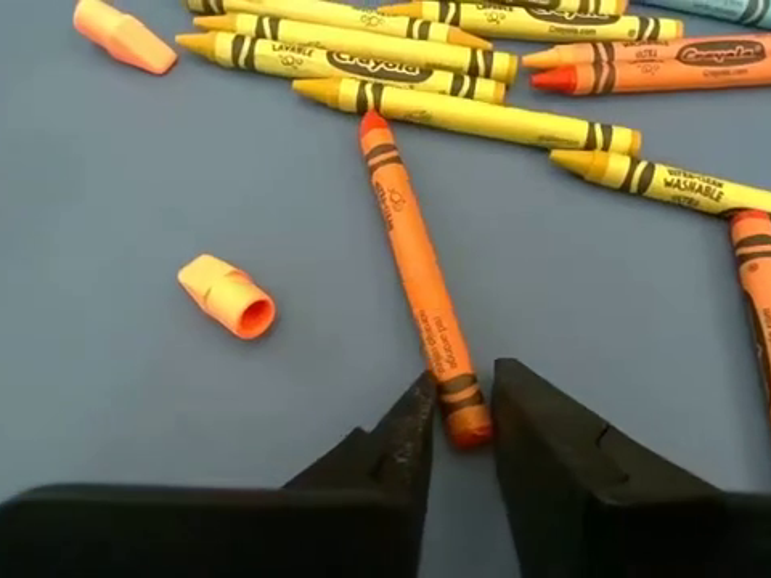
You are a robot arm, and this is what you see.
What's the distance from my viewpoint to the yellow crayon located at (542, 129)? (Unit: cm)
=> 13.5
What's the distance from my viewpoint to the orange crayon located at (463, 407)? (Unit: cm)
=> 10.5
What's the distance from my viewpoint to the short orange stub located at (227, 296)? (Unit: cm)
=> 10.8
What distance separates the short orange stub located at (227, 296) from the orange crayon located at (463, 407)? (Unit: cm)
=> 5.4
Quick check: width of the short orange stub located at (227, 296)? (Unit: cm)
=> 1.2
